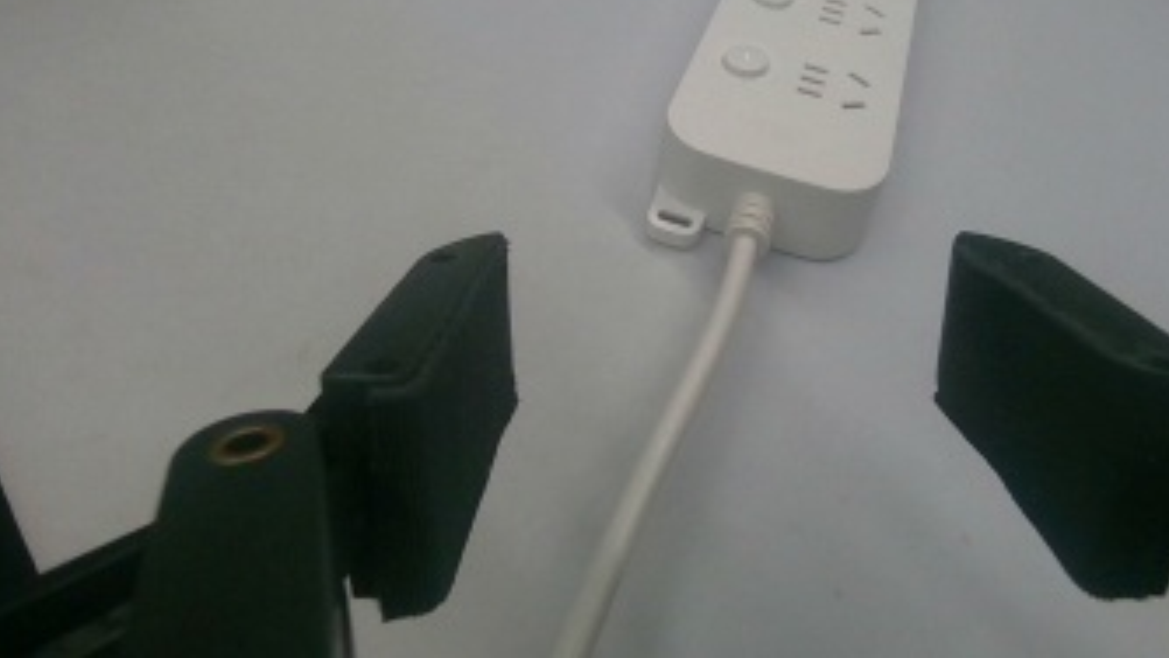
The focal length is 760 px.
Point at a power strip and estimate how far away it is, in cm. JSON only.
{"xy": [803, 47], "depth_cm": 25.3}
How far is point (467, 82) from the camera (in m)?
0.274
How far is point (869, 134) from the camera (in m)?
0.227
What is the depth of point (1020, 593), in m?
0.177
